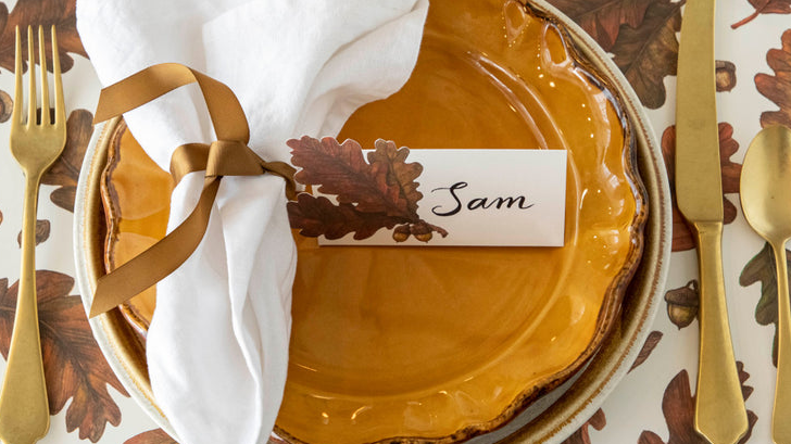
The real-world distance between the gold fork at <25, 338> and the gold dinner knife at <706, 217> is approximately 31.4 centimeters.
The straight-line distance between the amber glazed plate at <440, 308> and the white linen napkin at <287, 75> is 12.6 centimeters.
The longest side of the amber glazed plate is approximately 24.7 centimeters.
